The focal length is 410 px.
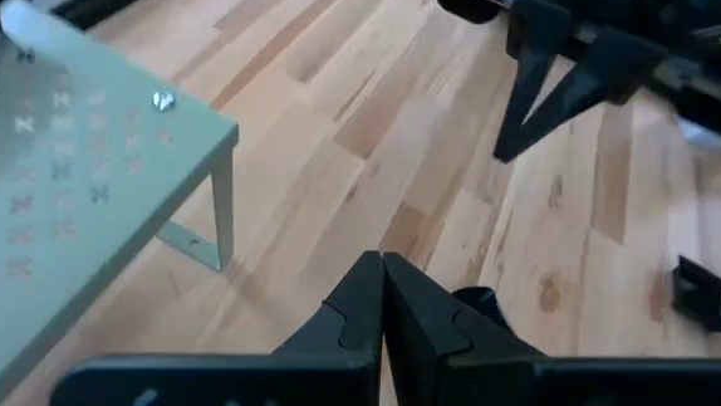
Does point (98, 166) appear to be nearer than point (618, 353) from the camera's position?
Yes

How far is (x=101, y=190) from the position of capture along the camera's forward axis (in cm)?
13.6

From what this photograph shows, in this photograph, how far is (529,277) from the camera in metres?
0.361

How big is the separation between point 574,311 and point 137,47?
1.489 feet

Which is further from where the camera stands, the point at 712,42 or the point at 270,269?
the point at 270,269

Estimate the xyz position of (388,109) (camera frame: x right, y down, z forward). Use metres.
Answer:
(0.028, -0.095, 0.416)

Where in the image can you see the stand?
[70,162]

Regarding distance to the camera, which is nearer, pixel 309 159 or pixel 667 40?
pixel 667 40

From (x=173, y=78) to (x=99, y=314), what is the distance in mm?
211

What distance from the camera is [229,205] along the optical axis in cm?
21.6

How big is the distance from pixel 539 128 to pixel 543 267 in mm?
198

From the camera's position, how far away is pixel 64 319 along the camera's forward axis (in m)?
0.118

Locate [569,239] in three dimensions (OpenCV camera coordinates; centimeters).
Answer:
(20.2, 3.5, 39.8)

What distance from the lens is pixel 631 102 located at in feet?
1.828

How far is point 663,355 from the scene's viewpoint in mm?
361

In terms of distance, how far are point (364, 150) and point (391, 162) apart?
0.027m

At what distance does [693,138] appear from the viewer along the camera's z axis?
21.55 inches

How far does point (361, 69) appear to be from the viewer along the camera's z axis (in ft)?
1.423
